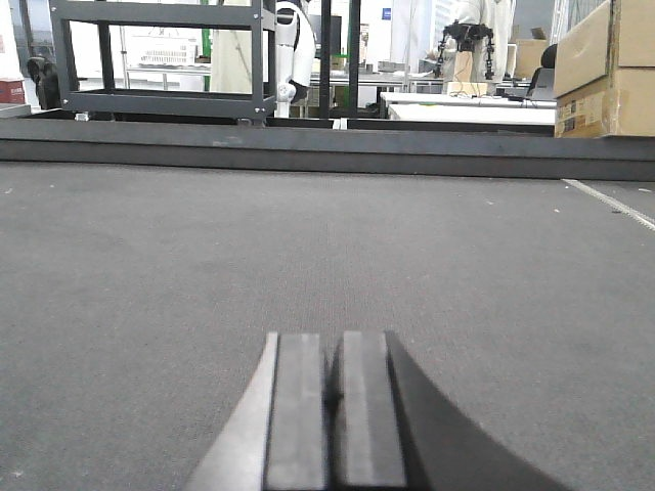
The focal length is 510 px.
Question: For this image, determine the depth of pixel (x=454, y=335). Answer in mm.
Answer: around 433 mm

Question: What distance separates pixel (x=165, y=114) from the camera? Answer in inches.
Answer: around 66.0 in

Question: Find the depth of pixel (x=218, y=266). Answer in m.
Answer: around 0.547 m

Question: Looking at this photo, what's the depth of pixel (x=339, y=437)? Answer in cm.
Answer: around 8.3 cm

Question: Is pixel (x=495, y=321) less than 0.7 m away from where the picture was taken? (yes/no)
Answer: yes

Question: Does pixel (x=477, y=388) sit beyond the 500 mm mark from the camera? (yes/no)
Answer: no

